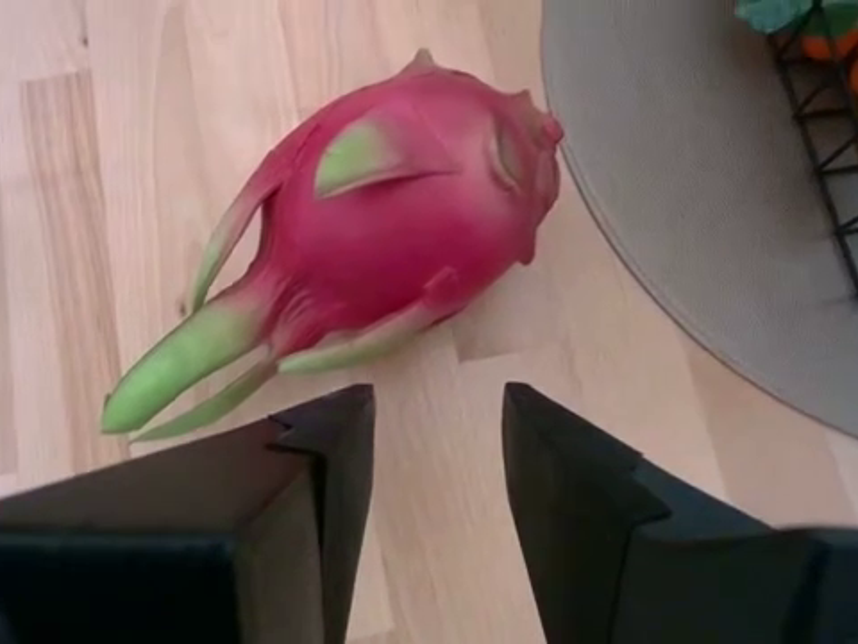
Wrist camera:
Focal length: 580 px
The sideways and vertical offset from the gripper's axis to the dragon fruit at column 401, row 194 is 0.2 in to the left and 1.3 in up.
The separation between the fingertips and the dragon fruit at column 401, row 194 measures 3.1 in.
